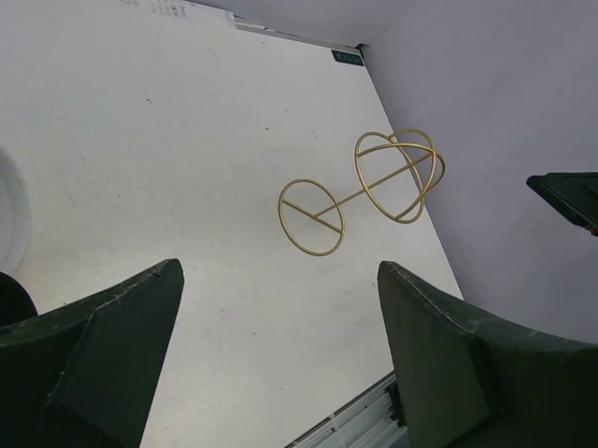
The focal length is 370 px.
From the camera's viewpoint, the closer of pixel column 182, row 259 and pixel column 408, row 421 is pixel column 408, row 421.
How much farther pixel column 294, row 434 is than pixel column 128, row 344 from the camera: 40.5 cm.
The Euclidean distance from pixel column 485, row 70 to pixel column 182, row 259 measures 73.3 cm.
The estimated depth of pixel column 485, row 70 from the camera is 77.6 cm.
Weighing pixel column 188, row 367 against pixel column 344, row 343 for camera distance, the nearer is pixel column 188, row 367.
